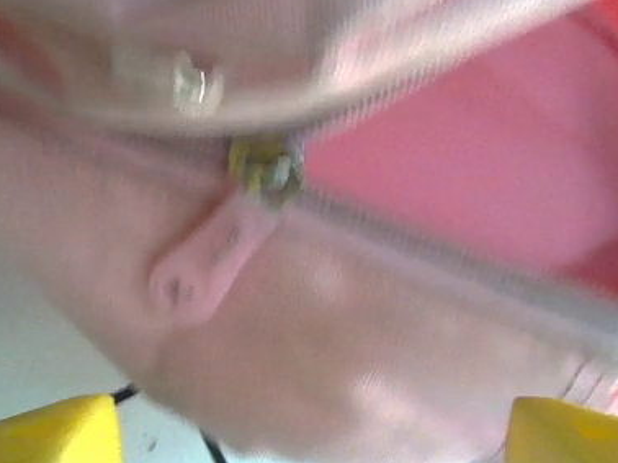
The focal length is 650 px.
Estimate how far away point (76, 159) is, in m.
0.12
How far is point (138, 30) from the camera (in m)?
0.10
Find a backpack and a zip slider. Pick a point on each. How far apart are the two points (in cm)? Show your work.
Backpack: pixel (280, 41), depth ≈ 9.9 cm
Zip slider: pixel (193, 278), depth ≈ 12.4 cm
Difference in the image plane ≈ 4.3 cm
Depth difference = 12.4 - 9.9 = 2.5 cm
Total distance = √(difference in the image plane² + depth difference²) = √(4.3² + 2.5²) = 5.0 cm
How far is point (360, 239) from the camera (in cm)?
12.2
